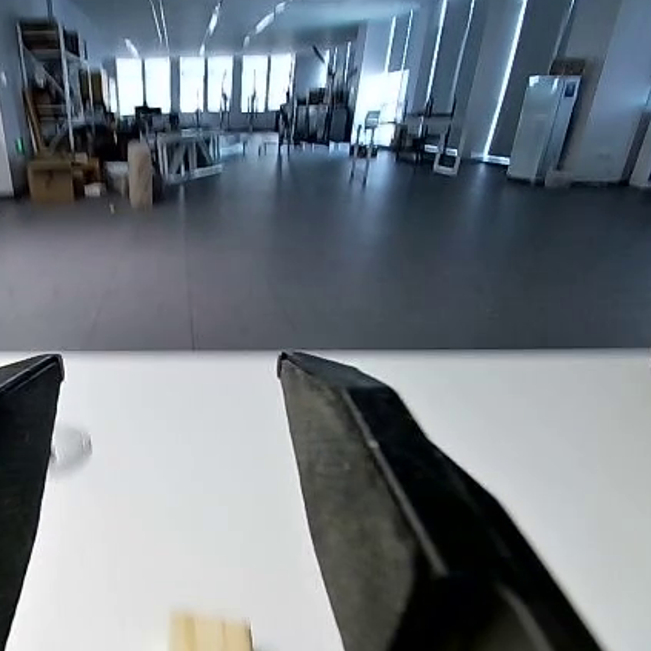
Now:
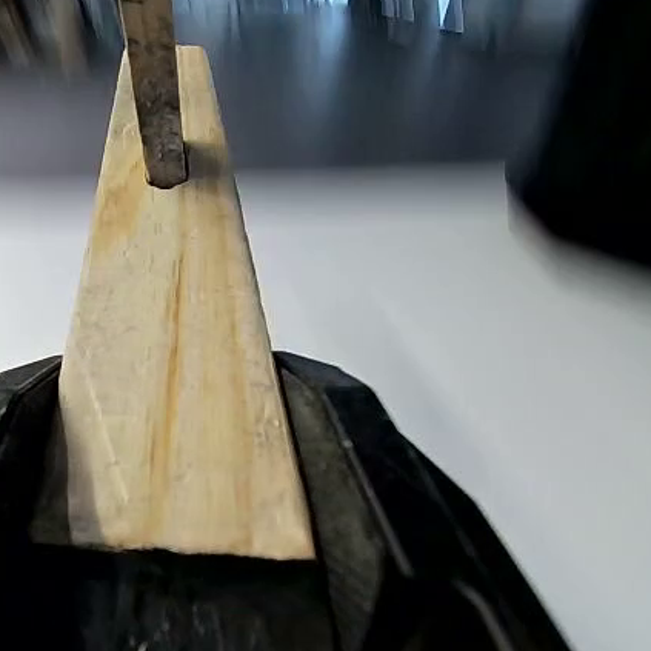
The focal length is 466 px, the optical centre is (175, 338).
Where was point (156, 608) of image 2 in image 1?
moved
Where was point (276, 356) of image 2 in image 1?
on the gripper
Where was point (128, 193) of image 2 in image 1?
moved
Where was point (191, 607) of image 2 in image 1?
moved
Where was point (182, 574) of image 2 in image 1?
moved
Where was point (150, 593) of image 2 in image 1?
moved
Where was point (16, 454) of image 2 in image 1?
on the gripper
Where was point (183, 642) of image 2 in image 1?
moved
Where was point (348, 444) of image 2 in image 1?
on the gripper
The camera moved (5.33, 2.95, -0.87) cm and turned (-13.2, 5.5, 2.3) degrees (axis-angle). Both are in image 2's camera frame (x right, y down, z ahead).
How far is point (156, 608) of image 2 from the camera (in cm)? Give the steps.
Match in image 1: it moved, so can't triangulate
Depth ~ 6.5 cm
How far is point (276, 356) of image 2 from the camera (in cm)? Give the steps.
Match in image 1: it moves with the camera, so can't triangulate
Depth ~ 8.8 cm
